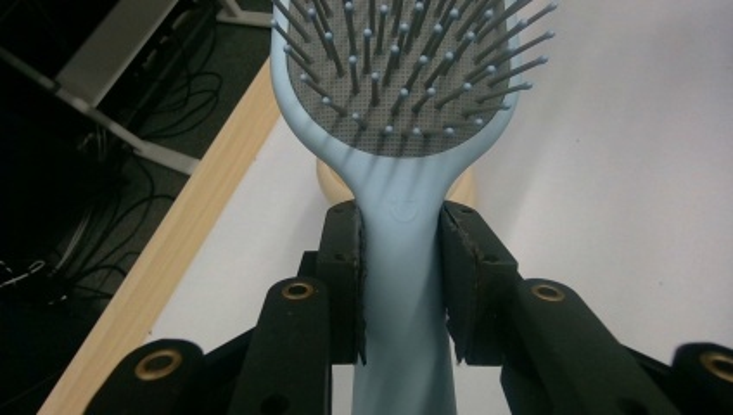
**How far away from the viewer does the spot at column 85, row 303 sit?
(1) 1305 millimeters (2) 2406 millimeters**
(1) 1305 millimeters

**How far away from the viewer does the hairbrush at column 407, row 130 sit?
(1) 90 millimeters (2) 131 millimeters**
(1) 90 millimeters

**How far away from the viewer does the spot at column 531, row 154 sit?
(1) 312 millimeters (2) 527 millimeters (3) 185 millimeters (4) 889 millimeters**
(1) 312 millimeters

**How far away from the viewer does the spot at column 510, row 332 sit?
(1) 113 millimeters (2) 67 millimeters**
(2) 67 millimeters

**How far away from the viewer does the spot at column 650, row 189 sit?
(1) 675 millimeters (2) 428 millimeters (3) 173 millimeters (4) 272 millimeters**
(4) 272 millimeters

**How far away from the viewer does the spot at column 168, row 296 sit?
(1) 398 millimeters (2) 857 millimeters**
(1) 398 millimeters

